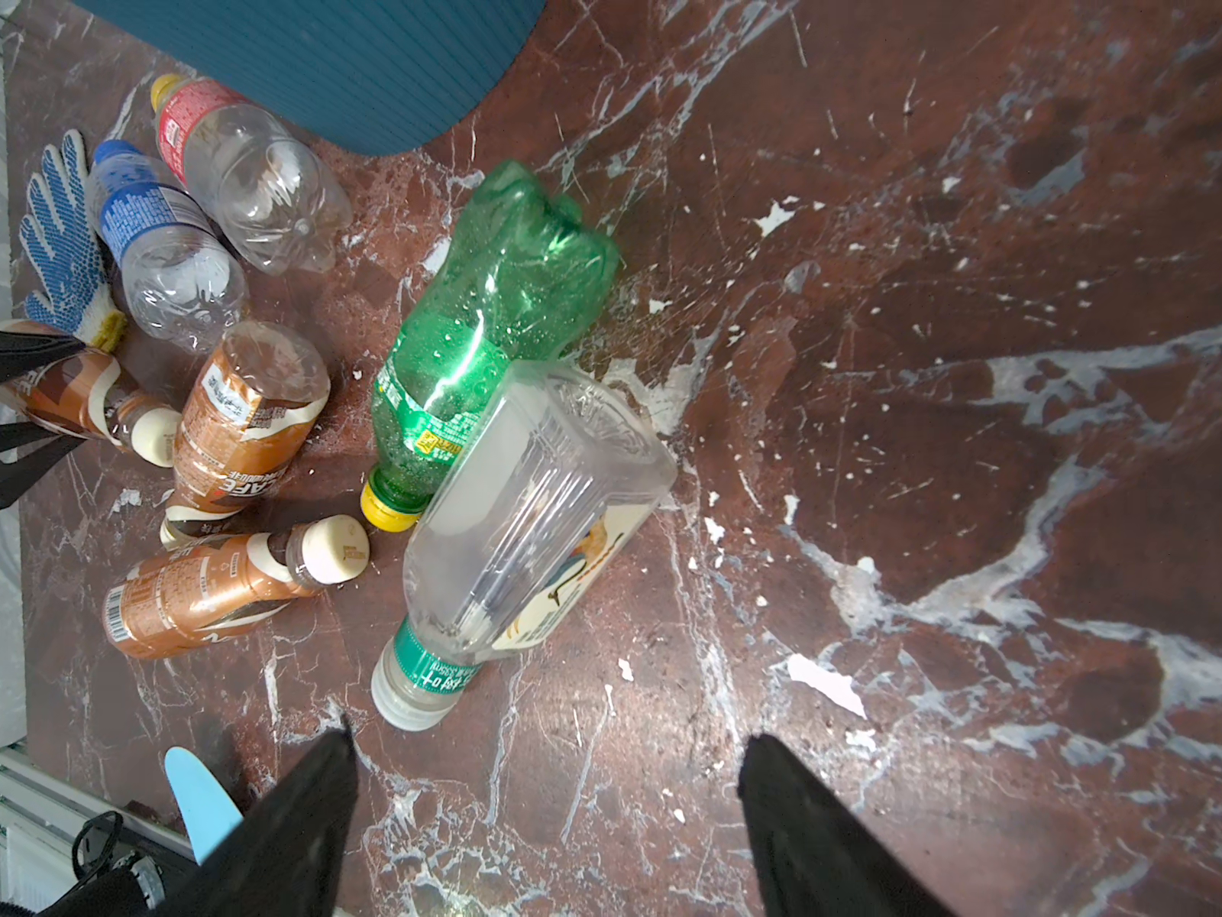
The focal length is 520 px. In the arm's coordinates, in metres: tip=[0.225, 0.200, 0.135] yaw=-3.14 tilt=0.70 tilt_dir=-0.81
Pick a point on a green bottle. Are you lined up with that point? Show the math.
Green bottle: at (502, 293)
Spot straight below the gripper: (695, 604)
Error right in the picture ≈ -0.050 m
Error up in the picture ≈ 0.105 m
Picture right, in the arm's axes = (cos(yaw), sin(yaw)) = (cos(-3.14), sin(-3.14)) = (-1.000, -0.002)
Picture up, in the arm's axes = (-sin(yaw), cos(yaw)) = (0.002, -1.000)
Move = error right × picture right + error up × picture up = -0.050 × (-1.000, -0.002) + 0.105 × (0.002, -1.000) = (0.050, -0.105) m
New position = tip + move = (0.225, 0.200) + (0.050, -0.105) = (0.275, 0.095) m
Distance to move = √(0.050² + (-0.105)²) = 0.116 m
Lined up (within 0.02 m)? 0.116 ≥ 0.02, so no
